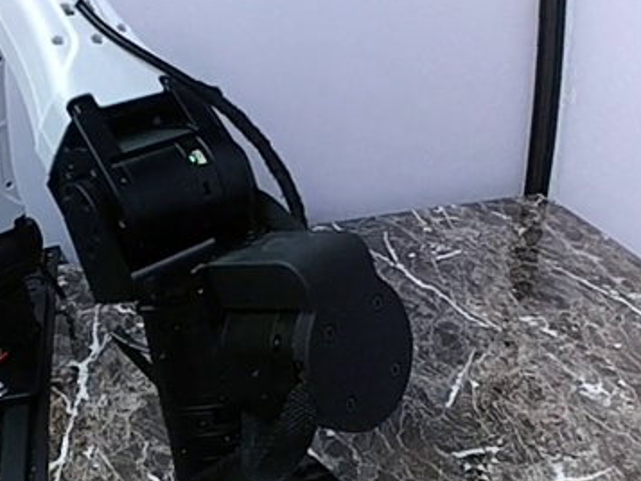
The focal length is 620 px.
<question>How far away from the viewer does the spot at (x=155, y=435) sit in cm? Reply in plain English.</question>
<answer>The z-distance from the camera to the spot at (x=155, y=435) is 44.9 cm.</answer>
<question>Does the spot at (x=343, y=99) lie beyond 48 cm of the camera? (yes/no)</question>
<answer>yes</answer>
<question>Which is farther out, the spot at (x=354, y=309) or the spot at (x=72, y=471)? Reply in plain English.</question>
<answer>Depth comparison of the spot at (x=354, y=309) and the spot at (x=72, y=471): the farther is the spot at (x=72, y=471).</answer>
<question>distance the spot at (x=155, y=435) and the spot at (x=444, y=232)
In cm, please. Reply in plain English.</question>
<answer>Taking depth into account, the spot at (x=155, y=435) and the spot at (x=444, y=232) are 46.7 cm apart.</answer>
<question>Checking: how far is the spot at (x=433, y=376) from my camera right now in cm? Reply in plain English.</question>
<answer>Measured from the camera, the spot at (x=433, y=376) is 52.4 cm away.</answer>
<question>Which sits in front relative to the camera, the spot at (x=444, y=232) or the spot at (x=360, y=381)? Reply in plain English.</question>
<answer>In the comparison between the spot at (x=444, y=232) and the spot at (x=360, y=381), the closer to the camera is the spot at (x=360, y=381).</answer>
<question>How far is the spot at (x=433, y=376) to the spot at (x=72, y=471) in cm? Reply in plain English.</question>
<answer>The distance separating the spot at (x=433, y=376) and the spot at (x=72, y=471) is roughly 31.0 cm.</answer>
